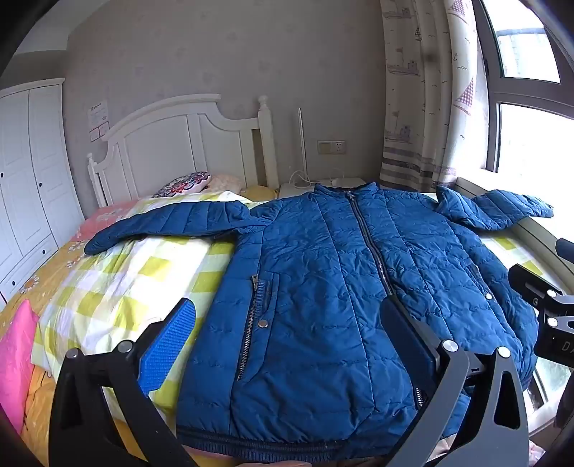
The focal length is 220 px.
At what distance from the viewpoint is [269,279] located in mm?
314

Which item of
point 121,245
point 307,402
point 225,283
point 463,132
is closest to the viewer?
point 307,402

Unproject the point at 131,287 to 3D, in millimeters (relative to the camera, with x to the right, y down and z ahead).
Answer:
(-270, 86, 305)

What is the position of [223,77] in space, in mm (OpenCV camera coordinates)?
(-384, -951, 1026)

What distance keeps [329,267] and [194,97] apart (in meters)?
1.29

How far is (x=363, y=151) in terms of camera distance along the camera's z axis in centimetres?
124.6

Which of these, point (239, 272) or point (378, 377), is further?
point (239, 272)

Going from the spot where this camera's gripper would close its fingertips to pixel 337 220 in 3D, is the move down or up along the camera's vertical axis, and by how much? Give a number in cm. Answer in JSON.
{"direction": "up", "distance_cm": 7.0}

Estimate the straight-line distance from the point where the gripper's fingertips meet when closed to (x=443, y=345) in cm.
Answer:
9.2

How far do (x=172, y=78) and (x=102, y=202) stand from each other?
3.653 ft

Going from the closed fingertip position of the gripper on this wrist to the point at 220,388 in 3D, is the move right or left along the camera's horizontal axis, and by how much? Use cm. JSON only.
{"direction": "left", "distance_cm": 6.4}

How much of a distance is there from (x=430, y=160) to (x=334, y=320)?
866 millimetres

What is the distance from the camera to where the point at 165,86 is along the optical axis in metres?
1.02

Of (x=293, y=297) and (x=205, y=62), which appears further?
(x=205, y=62)

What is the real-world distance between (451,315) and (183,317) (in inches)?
10.51

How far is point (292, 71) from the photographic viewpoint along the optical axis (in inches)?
40.14

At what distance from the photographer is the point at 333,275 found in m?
0.30

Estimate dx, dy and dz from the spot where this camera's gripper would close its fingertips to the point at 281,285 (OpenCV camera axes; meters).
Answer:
(-0.009, 0.031, 0.168)

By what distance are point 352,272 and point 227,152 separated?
1.17 m

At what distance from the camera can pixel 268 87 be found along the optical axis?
1068 mm

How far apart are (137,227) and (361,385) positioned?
521 mm

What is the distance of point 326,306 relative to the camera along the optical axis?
0.25m

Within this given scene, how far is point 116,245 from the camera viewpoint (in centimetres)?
41.0

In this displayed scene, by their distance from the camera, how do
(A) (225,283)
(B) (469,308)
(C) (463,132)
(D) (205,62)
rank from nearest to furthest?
(B) (469,308)
(A) (225,283)
(C) (463,132)
(D) (205,62)

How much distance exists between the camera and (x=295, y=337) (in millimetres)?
218

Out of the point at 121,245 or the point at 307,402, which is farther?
the point at 121,245

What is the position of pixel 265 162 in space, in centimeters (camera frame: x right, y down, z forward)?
(-13.3, -43.7, 125.0)
